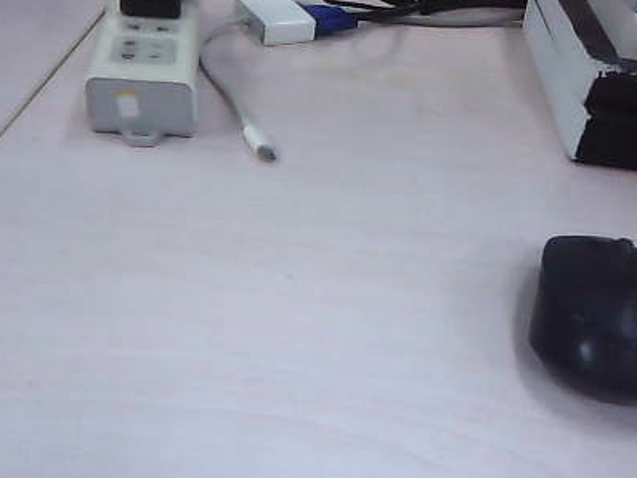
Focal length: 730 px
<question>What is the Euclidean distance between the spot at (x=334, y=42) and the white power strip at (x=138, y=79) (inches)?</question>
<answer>7.7 inches</answer>
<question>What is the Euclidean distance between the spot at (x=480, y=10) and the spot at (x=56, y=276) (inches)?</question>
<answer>17.6 inches</answer>
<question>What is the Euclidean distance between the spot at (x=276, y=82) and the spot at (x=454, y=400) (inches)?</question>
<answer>10.6 inches</answer>
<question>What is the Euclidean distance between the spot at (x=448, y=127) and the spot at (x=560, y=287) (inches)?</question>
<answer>7.2 inches</answer>
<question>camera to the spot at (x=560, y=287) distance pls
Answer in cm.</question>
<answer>28.9 centimeters</answer>
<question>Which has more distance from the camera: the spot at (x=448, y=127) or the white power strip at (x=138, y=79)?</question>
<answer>The spot at (x=448, y=127)</answer>
